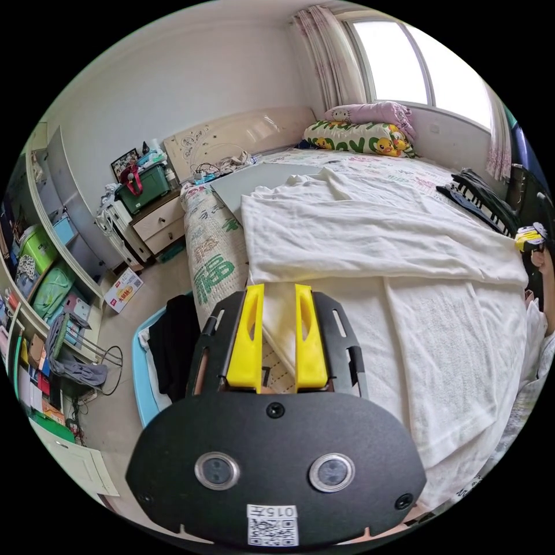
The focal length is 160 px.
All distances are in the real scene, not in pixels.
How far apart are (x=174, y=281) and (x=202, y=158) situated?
1.585 metres

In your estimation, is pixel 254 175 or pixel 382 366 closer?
pixel 382 366

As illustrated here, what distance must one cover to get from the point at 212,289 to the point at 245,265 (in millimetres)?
83

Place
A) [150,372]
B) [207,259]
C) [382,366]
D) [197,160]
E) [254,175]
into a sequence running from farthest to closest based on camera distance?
1. [197,160]
2. [254,175]
3. [150,372]
4. [207,259]
5. [382,366]

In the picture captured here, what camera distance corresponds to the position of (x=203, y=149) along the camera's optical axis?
59.70 inches

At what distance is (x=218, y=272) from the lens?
33.8 cm

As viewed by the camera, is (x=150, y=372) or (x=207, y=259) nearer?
(x=207, y=259)

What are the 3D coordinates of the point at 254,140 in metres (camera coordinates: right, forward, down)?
(-0.350, 1.741, -1.982)

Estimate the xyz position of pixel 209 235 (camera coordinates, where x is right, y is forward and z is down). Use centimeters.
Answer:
(-22.7, 49.0, -15.4)

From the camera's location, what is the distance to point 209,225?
554 millimetres

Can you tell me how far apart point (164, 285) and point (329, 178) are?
1605 mm

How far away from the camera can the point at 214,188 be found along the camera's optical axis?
3.091 feet

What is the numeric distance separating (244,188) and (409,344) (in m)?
0.850

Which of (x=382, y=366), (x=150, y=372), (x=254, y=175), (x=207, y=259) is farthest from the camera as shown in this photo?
(x=254, y=175)

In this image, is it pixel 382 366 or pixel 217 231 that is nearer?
pixel 382 366

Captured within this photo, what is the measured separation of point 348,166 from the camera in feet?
2.337

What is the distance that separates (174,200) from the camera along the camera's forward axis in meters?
1.310

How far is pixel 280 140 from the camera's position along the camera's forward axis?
6.130 feet

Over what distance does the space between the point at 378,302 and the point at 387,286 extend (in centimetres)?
2.4

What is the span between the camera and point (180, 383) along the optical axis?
38.2 cm

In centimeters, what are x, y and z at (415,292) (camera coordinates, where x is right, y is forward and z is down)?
(16.1, 15.1, 1.1)

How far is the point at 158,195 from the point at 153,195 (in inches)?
2.58

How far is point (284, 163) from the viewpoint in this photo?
111.2 cm
